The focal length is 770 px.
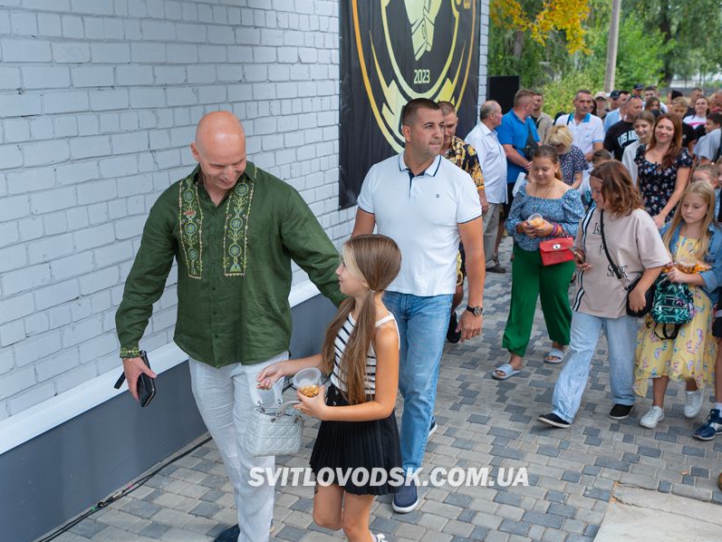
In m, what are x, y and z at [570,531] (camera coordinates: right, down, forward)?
(1.11, 1.38, 3.98)

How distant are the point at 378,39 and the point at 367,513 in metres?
5.00

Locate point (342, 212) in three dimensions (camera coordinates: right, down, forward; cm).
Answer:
(-16, -51, 683)

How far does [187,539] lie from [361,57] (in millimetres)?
4452

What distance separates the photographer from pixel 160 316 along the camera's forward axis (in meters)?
4.72

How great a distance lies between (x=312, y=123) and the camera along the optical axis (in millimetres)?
6227

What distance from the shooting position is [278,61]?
5700 millimetres

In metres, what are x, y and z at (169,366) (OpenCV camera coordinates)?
(-1.16, 0.58, 4.72)

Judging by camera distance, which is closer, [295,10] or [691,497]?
[691,497]

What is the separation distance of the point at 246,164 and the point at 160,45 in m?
1.58

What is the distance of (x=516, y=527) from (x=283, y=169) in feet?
10.3

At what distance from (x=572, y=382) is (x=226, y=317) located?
2.83 metres

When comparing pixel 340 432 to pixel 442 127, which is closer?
pixel 340 432

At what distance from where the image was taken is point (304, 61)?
238 inches

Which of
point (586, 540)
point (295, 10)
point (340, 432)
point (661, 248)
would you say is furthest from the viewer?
point (295, 10)

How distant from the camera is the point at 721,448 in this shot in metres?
4.94

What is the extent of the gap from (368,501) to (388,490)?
0.11 metres

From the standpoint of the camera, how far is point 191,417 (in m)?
4.97

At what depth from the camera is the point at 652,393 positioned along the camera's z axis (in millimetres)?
5834

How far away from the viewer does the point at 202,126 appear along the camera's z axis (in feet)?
10.2

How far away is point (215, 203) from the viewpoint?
3.28 m

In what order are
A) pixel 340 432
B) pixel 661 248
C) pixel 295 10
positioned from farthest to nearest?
pixel 295 10, pixel 661 248, pixel 340 432

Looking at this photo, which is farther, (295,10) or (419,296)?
(295,10)
